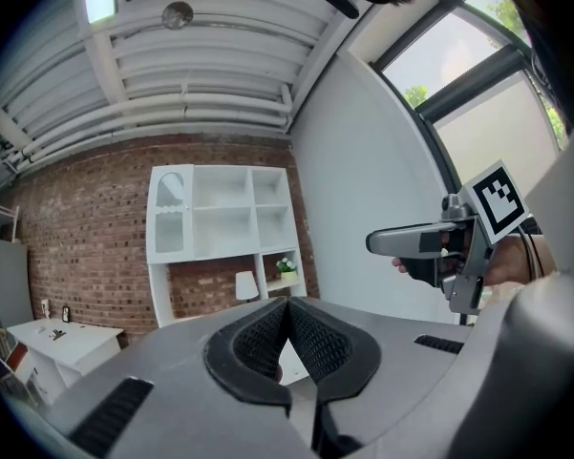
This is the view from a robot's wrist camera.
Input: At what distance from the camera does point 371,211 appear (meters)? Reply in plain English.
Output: Point 371,211 appears at a camera distance of 0.899 m.
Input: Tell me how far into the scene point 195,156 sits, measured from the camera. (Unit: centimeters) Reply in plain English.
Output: Seen from the camera, point 195,156 lies at a depth of 115.7 cm.
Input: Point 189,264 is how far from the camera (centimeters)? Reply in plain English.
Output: The camera is separated from point 189,264 by 100.4 cm.
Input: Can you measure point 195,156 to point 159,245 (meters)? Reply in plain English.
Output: Measured in 3D, the distance from point 195,156 to point 159,245 is 0.943 m.
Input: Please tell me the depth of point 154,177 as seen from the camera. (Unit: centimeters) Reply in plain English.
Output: Point 154,177 appears at a camera distance of 72.5 cm.
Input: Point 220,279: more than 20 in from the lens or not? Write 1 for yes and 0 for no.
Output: 1
